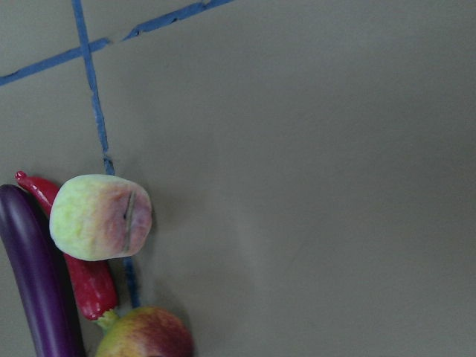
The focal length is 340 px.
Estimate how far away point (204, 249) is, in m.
0.313
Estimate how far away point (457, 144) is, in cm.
25.9
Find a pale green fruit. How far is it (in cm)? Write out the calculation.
Pixel: (101, 212)
Endpoints: (100, 175), (100, 259)
Size in pixels = 259 - 175 = 84 px
True size ~ 6.7 cm
Depth = focal length * true size / size in pixels = 340 * 6.7 / 84 = 27.1 cm
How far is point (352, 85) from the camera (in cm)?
27.7
